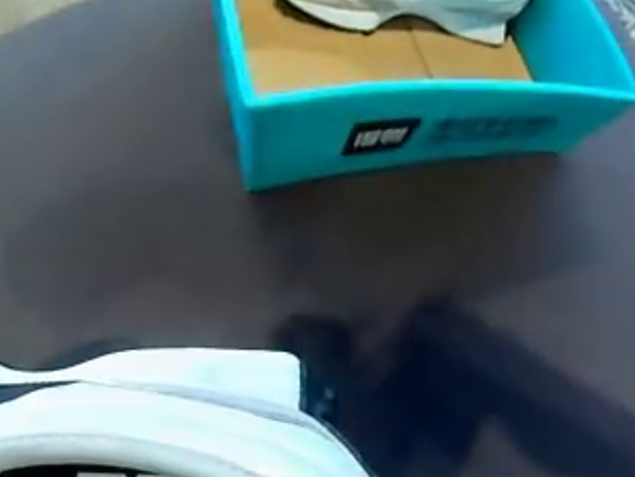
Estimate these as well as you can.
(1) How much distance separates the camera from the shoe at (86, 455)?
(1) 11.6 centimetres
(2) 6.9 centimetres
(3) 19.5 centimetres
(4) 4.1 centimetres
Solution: (2) 6.9 centimetres
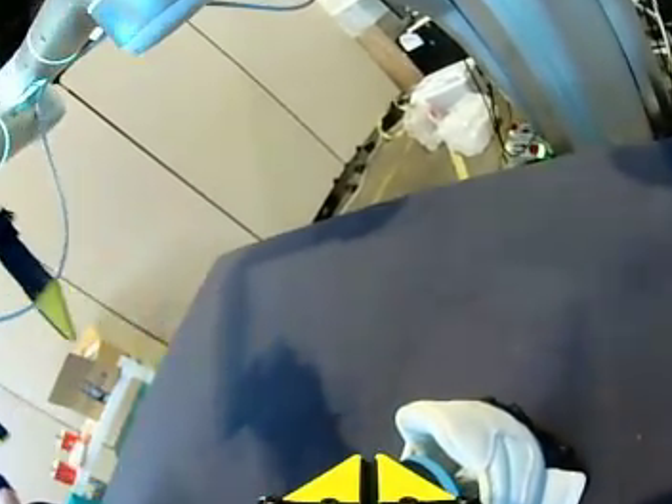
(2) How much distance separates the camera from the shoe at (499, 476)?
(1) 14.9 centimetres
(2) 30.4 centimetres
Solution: (1) 14.9 centimetres
